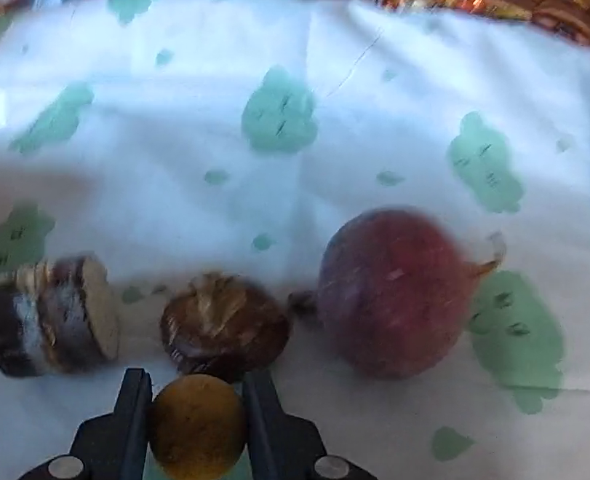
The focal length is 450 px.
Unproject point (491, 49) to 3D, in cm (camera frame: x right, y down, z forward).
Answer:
(13.0, -11.8, 24.6)

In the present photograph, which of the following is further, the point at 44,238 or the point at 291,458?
the point at 44,238

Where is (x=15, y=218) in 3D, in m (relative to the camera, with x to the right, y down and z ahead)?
(-0.136, -0.013, 0.189)

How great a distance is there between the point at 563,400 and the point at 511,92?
0.18 meters

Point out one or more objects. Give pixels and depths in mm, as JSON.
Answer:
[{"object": "brown fruit", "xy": [225, 325], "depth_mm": 129}, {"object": "small yellow fruit", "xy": [197, 440], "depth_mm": 97}]

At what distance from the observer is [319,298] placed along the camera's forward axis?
13.6 cm

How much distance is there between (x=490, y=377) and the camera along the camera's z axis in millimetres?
142

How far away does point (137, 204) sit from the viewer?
0.20 m

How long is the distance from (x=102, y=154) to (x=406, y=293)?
18.3cm

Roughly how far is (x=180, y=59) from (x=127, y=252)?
0.15 metres

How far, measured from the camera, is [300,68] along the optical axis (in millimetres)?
257

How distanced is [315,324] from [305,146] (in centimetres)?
11.3

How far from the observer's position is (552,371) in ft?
0.47

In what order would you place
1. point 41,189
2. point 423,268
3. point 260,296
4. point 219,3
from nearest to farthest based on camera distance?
point 423,268 < point 260,296 < point 41,189 < point 219,3

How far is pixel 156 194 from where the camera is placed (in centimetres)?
20.3

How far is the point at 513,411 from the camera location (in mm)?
133

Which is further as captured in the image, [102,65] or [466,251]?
[102,65]

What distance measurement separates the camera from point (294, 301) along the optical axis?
0.16 m
